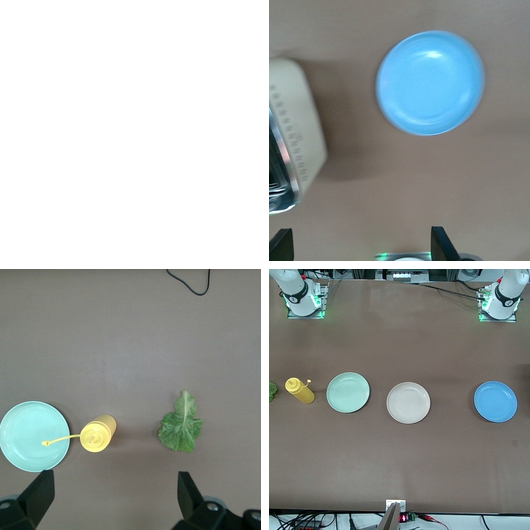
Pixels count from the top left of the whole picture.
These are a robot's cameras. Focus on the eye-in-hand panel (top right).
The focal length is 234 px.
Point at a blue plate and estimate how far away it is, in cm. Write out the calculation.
Position in the image: (430, 82)
Endpoints: (430, 31), (430, 135)
Size in the image = 135 − 31 = 104 px
True size ≈ 20.0 cm
Distance from the camera = focal length × true size ÷ size in the image = 234 × 20.0 ÷ 104 = 45.0 cm
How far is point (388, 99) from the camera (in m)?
0.474
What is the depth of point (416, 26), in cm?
43.2
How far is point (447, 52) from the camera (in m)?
0.434
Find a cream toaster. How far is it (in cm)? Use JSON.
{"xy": [299, 133], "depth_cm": 39.9}
